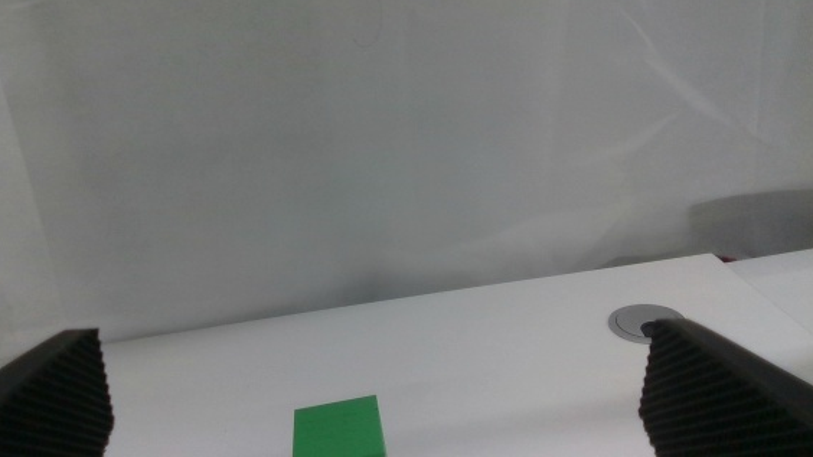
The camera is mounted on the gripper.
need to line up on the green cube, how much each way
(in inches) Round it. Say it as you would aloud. One inch left / seven inches down.
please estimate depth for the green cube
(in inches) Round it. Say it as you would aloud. Fifteen inches.
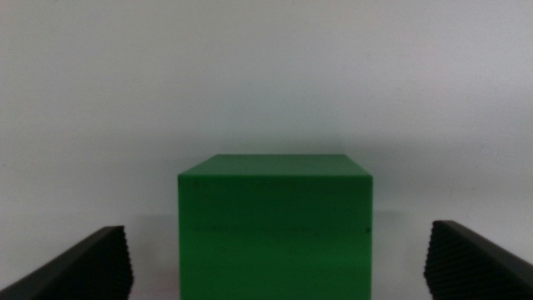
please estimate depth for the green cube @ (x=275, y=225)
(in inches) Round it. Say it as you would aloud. Four inches.
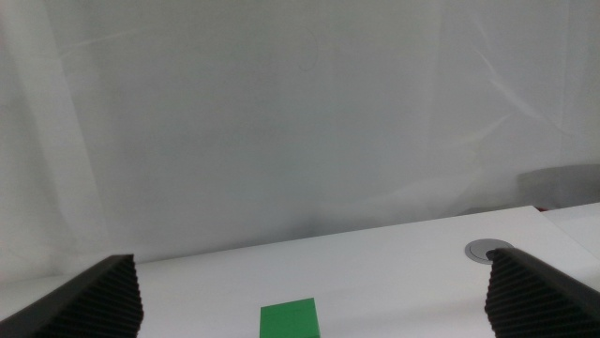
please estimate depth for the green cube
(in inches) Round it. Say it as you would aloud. Fifteen inches.
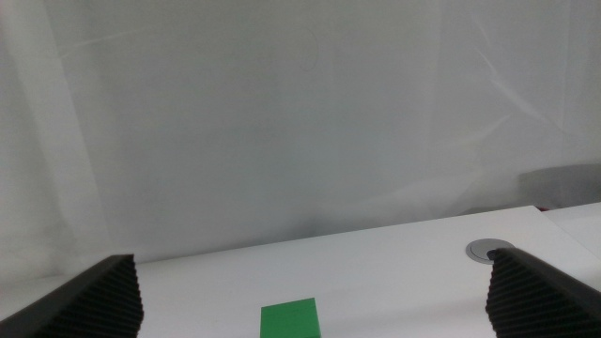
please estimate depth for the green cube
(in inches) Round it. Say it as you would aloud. Fifteen inches.
